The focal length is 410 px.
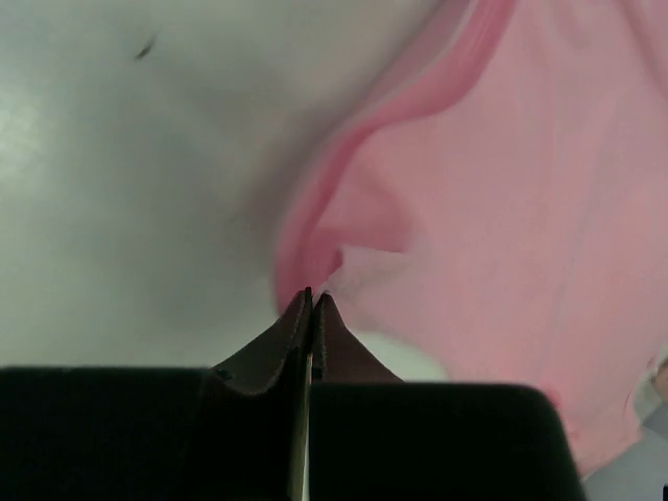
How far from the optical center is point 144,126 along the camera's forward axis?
160mm

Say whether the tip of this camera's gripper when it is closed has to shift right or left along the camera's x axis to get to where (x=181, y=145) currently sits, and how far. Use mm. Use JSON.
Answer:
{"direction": "left", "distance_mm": 57}

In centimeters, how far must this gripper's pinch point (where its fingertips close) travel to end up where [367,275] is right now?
9.8

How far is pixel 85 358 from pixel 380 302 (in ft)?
0.538

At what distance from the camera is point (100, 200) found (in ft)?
0.547

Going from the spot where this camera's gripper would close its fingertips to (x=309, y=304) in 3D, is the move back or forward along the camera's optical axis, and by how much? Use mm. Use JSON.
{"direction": "back", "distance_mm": 20}

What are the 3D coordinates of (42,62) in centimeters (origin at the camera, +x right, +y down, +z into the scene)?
(-9.9, -6.5, 13.8)

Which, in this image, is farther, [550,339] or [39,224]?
[550,339]

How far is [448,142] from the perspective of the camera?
0.223 m

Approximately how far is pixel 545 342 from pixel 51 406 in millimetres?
407

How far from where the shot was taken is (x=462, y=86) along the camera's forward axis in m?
0.209

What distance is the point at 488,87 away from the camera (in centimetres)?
21.6

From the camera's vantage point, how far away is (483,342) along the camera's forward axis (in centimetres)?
32.6

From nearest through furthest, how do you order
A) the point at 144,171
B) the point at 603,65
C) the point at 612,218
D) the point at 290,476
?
the point at 290,476
the point at 144,171
the point at 603,65
the point at 612,218

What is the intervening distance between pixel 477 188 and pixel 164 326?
194mm

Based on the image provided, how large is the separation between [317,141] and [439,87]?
7.0cm

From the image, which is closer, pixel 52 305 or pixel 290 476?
pixel 290 476

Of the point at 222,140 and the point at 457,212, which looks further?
the point at 457,212

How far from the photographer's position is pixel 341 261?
0.230 metres

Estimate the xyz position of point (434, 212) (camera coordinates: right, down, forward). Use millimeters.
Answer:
(60, -24, 242)

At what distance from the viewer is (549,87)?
23.3 centimetres

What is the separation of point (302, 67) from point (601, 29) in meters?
0.180

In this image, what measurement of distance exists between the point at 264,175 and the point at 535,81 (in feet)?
0.532

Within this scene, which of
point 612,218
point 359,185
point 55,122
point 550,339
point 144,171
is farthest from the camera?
point 550,339

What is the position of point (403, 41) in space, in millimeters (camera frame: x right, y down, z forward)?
(33, -97, 187)

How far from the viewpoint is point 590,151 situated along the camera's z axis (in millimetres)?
276

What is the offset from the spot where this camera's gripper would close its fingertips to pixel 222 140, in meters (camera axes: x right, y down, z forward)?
(-0.041, -0.066, 0.025)
